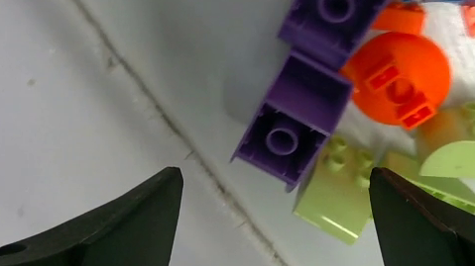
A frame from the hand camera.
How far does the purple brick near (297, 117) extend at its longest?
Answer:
End to end, the purple brick near (297, 117) spans about 5.2 cm.
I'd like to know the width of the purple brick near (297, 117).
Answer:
The breadth of the purple brick near (297, 117) is about 3.0 cm.
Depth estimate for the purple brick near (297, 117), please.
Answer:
From the lens, the purple brick near (297, 117) is about 15.5 cm away.
